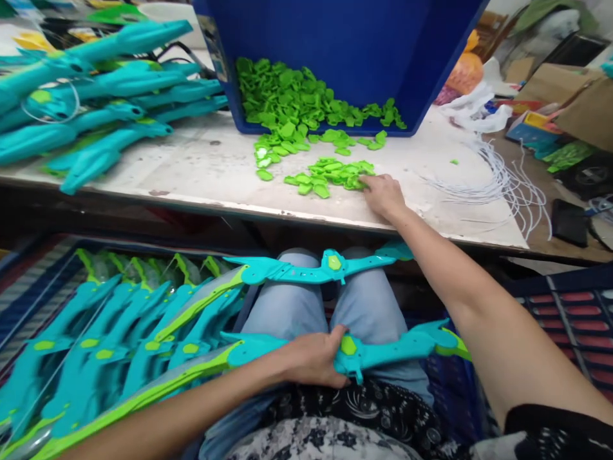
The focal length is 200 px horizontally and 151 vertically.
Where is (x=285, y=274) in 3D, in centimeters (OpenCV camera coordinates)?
(-3.8, 11.5, 41.0)

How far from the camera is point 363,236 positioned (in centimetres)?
115.0

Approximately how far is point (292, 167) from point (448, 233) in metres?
0.37

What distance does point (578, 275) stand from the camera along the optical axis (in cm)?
33.0

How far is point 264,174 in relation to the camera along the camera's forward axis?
441 mm

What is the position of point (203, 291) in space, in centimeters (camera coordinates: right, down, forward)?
(-18.7, 15.2, 41.9)

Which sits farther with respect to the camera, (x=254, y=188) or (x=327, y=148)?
(x=327, y=148)

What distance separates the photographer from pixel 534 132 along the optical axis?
20.45 inches

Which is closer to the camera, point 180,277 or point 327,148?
point 327,148

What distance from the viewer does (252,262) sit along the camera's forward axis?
1.437 ft

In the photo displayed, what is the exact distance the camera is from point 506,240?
35.4 centimetres

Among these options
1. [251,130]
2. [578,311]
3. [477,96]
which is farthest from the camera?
[477,96]

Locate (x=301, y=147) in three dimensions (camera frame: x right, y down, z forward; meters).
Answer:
(-0.008, -0.258, 0.495)

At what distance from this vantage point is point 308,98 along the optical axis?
51.4 centimetres

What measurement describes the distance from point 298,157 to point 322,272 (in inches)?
13.39

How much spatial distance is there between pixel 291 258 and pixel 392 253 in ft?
0.75

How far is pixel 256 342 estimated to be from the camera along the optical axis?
0.35m

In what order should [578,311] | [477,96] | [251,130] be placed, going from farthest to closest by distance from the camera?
[477,96], [251,130], [578,311]

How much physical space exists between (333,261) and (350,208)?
14.5 cm

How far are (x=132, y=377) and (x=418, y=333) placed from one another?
0.70 metres

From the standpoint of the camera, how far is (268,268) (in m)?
0.42

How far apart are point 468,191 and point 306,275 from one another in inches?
17.74
